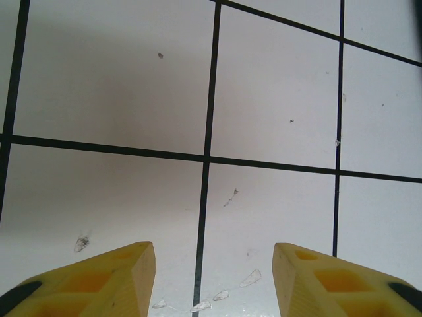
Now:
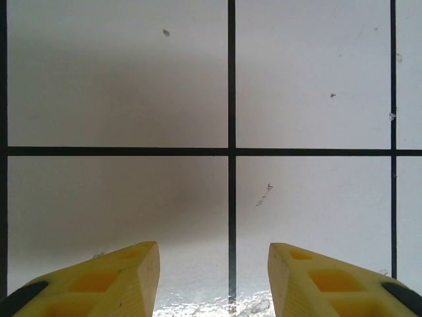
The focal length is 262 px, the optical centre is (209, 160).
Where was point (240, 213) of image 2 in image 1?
[209, 212]
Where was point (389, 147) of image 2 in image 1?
[334, 167]
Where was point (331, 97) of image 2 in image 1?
[290, 122]
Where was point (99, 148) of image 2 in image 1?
[93, 145]
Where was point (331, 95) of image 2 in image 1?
[291, 120]
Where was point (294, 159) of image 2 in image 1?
[257, 170]
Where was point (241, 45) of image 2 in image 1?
[220, 73]
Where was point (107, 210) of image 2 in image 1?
[94, 199]
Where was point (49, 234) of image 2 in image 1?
[39, 216]
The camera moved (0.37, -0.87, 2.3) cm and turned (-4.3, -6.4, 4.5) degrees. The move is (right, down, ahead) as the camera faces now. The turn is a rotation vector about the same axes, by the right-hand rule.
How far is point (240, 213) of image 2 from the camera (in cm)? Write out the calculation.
In image 1: (209, 212)
Lens distortion: small
Corrected for the turn = (209, 212) rotated by (4.3, 6.4, -4.5) degrees = (242, 191)
Parallax in y = 191 - 213 = -22 px
Pixels from centre = 191 - 160 = 31 px
Depth = (focal length · move down - pixels from centre · move ahead) / parallax = (262 · (-0.87) - 31 · 2.3) / (-22) = (-227.94 - 71.3) / (-22) = -299.24 / (-22) = 13.6 cm
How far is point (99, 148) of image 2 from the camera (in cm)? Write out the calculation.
In image 1: (93, 145)
Lens distortion: small
Corrected for the turn = (93, 145) rotated by (4.3, 6.4, -4.5) degrees = (124, 134)
Parallax in x = 124 - 99 = 25 px
Pixels from centre = 124 - 209 = -85 px
Depth = (focal length · move right - pixels from centre · move ahead) / parallax = (262 · 0.37 - (-85) · 2.3) / 25 = (96.94 - (-195.5)) / 25 = 292.44 / 25 = 11.7 cm
